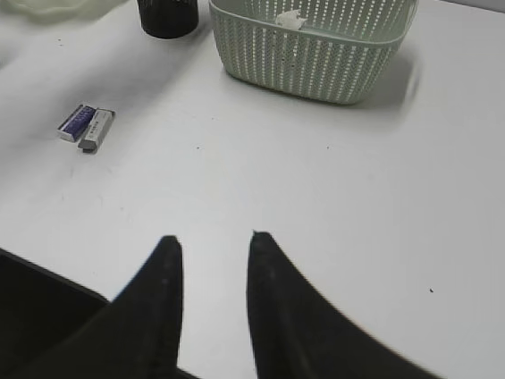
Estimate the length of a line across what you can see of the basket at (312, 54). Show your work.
Actual size ≈ 18.8 cm
Edges: (215, 41), (401, 41)
Apparent size = 401 - 215 = 186 px
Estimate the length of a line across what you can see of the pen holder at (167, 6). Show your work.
Actual size ≈ 7.5 cm
Edges: (138, 8), (197, 8)
Apparent size = 197 - 138 = 59 px
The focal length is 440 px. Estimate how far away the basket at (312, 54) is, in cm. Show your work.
Depth = focal length × actual size / apparent size = 440 × 18.8 / 186 = 44.5 cm
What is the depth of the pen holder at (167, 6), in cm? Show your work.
Depth = focal length × actual size / apparent size = 440 × 7.5 / 59 = 55.9 cm
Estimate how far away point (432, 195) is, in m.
0.404
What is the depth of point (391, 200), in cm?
40.2
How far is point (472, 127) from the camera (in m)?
0.457
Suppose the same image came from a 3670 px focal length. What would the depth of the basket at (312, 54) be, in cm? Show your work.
Depth = focal length × actual size / apparent size = 3670 × 18.8 / 186 = 370.9 cm
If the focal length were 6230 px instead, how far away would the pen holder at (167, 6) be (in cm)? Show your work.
Depth = focal length × actual size / apparent size = 6230 × 7.5 / 59 = 791.9 cm
